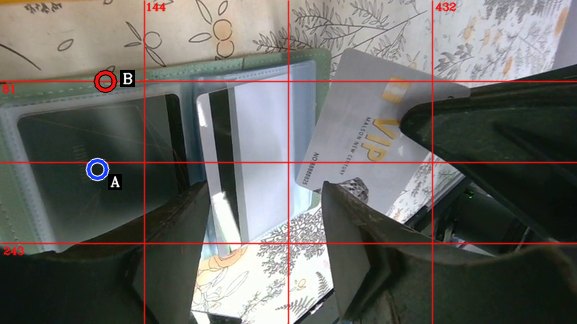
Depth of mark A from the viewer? 123 millimeters
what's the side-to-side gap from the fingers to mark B Left by 59 millimeters
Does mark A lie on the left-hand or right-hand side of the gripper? Left
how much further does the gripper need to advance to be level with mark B 13 millimeters
